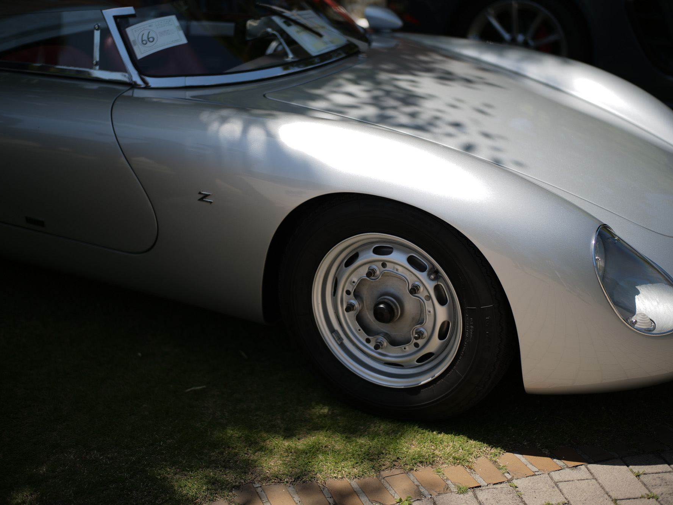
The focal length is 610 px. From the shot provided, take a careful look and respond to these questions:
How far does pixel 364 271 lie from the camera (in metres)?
2.18

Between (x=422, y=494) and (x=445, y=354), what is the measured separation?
0.46m

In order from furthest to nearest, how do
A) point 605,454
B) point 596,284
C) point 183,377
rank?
1. point 183,377
2. point 605,454
3. point 596,284

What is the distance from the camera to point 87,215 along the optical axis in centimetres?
246

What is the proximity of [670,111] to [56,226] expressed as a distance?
276 cm

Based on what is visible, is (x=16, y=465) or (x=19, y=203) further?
(x=19, y=203)

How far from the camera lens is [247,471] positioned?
2.08 meters

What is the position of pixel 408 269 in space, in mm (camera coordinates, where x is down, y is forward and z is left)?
(59, 2089, -247)

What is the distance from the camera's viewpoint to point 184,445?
2.17m

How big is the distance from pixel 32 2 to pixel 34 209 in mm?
1078

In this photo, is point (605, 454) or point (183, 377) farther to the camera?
point (183, 377)

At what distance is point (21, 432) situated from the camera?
2223 mm

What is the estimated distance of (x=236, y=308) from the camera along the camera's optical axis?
2.41m

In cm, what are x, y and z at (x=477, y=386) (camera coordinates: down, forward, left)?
(44, 203, -47)

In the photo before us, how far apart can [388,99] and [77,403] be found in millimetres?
1700

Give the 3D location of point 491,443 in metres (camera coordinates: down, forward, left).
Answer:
(0.67, 2.15, -0.54)

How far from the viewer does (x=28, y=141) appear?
2.44 m

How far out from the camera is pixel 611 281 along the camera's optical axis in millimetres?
1798

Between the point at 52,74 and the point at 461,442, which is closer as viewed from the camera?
the point at 461,442

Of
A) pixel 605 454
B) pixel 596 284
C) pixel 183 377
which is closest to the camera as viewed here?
pixel 596 284

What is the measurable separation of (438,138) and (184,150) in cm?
92

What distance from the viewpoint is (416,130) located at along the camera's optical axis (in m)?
2.19

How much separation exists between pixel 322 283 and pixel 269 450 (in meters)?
0.62
